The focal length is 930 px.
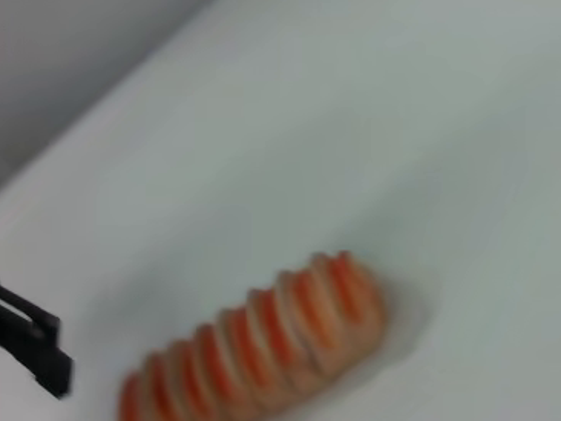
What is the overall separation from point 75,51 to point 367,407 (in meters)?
0.622

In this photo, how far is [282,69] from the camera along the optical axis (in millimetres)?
730

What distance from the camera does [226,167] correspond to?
66.6 centimetres

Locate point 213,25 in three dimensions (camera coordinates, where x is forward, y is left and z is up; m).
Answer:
(0.886, 0.062, 0.174)

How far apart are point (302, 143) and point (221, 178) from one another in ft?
0.223

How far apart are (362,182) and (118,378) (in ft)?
0.603

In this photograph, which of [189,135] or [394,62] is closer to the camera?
[394,62]

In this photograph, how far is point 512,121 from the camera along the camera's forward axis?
0.507 m

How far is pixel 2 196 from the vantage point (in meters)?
0.871

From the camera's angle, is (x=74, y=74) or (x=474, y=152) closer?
(x=474, y=152)

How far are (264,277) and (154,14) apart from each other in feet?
1.616

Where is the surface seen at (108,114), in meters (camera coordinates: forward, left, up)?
(0.875, 0.157, 0.088)

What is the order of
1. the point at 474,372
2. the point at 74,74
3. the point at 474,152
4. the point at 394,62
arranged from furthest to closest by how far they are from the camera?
1. the point at 74,74
2. the point at 394,62
3. the point at 474,152
4. the point at 474,372

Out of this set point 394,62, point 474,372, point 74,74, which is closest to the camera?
point 474,372

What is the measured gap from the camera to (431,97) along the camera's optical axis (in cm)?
57.3

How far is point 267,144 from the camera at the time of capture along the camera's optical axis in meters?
0.655

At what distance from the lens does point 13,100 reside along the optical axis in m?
0.930

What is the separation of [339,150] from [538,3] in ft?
0.511

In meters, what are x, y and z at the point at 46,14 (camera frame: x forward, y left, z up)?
(0.916, 0.220, 0.186)

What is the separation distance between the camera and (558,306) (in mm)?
393

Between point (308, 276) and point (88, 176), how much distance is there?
1.285 ft

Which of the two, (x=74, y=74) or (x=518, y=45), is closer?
(x=518, y=45)

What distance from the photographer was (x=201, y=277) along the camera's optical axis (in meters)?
0.580
